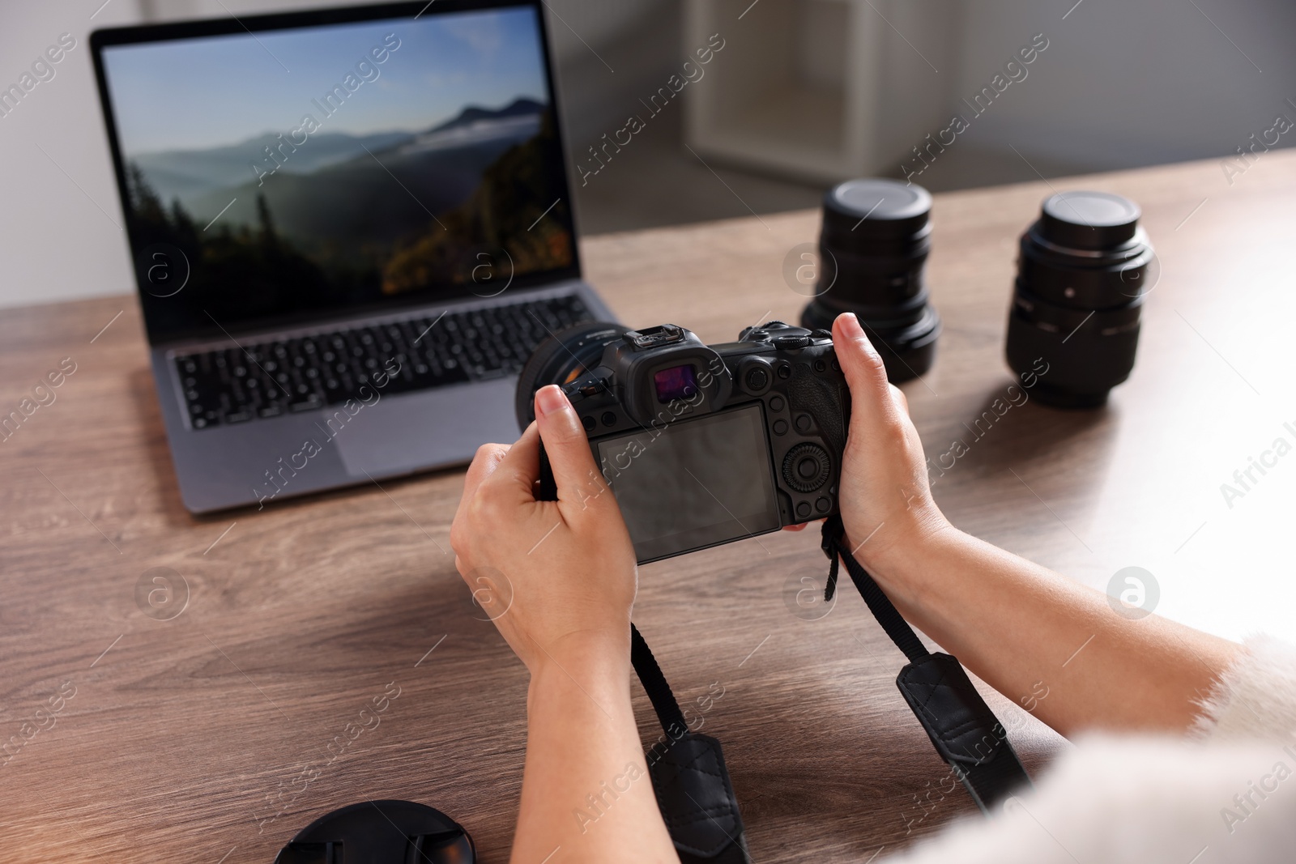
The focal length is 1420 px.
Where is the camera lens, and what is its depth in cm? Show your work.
Position in the image: (1079, 298)
Edges: (1060, 407), (1097, 192)
Apparent size = sqrt((1097 - 1060)^2 + (407 - 192)^2) = 218 px
Real size ≈ 12.6 cm
Distance = focal length * real size / apparent size = 1420 * 12.6 / 218 = 82.1 cm
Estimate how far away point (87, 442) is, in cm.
81.6
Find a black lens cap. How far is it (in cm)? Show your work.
Position in the image: (1089, 219)
Edges: (1041, 219), (1137, 220)
Apparent size = sqrt((1137 - 1041)^2 + (220 - 219)^2) = 96 px
Real size ≈ 5.5 cm
Distance = focal length * real size / apparent size = 1420 * 5.5 / 96 = 81.4 cm
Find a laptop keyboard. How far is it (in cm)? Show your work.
Position in the image: (366, 358)
Edges: (187, 393), (587, 319)
Apparent size = sqrt((587 - 187)^2 + (393 - 319)^2) = 407 px
Real size ≈ 24.3 cm
Distance = focal length * real size / apparent size = 1420 * 24.3 / 407 = 84.8 cm
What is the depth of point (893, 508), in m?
0.680
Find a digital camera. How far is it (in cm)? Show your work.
Position in the image: (703, 427)
Edges: (518, 389), (840, 456)
Apparent size = sqrt((840 - 518)^2 + (456 - 389)^2) = 329 px
Real size ≈ 15.3 cm
Distance = focal length * real size / apparent size = 1420 * 15.3 / 329 = 66.0 cm
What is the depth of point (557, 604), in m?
0.624
